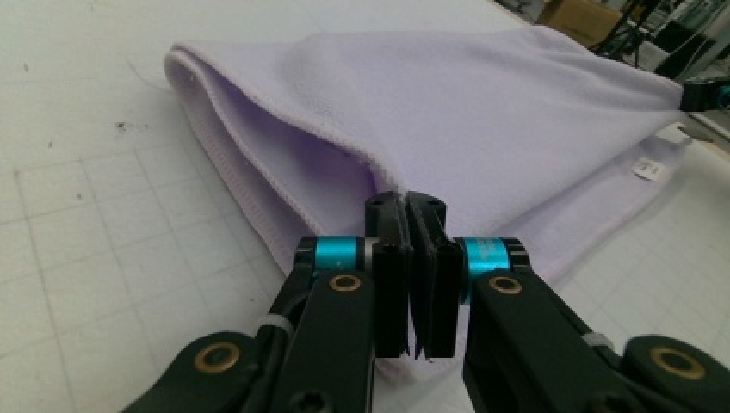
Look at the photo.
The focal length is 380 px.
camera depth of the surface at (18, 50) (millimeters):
181
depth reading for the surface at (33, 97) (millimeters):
165
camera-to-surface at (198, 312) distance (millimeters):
124
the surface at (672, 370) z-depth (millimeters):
54
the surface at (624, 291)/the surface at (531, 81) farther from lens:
surface at (531, 81)
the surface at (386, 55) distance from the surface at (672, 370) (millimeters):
248
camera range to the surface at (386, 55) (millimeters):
262
